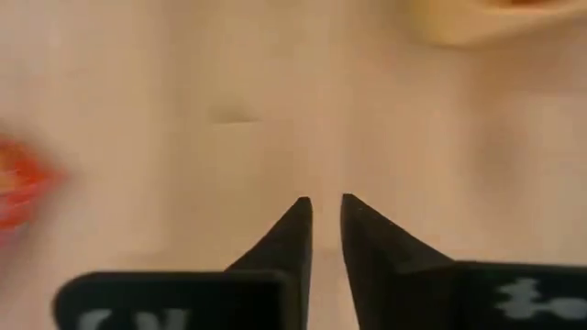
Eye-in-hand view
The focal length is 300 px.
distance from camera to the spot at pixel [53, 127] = 0.231 meters
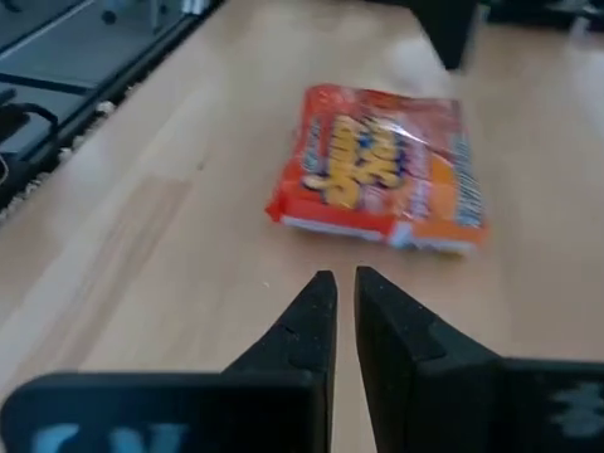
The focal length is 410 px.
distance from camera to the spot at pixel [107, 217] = 0.240 meters
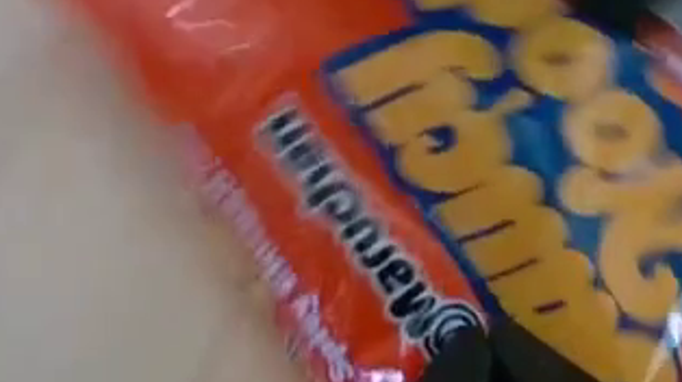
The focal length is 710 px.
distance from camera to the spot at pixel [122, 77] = 0.131 meters
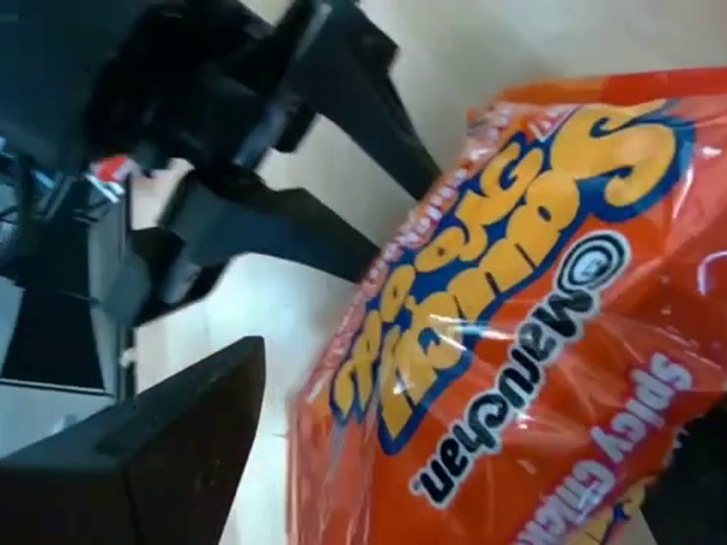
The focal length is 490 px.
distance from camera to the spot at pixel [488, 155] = 0.111 meters
